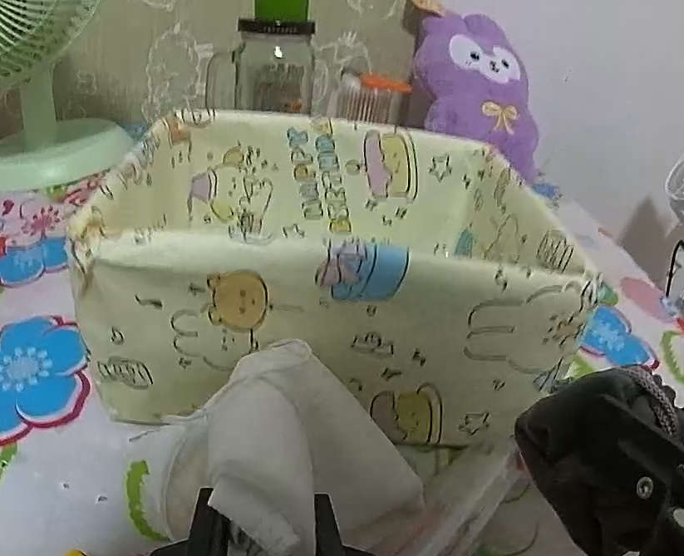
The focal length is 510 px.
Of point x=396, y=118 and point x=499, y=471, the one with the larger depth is point x=396, y=118.
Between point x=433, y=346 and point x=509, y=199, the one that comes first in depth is point x=433, y=346.
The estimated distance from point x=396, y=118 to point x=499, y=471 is 0.527 m.
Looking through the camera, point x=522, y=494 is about 0.208 m away.
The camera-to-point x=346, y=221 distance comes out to 0.314 m.
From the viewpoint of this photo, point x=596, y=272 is 0.183 m away.
